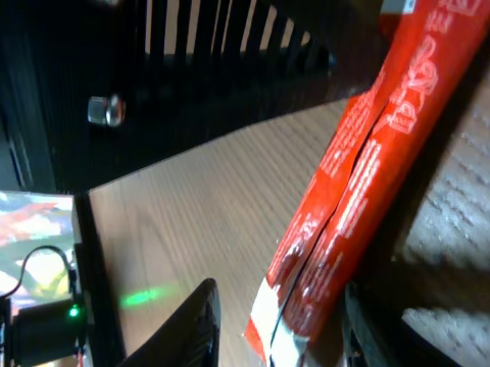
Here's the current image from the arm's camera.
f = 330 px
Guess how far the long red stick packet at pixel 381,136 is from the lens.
3.0 in
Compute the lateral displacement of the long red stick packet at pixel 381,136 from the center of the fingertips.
1.0 in right
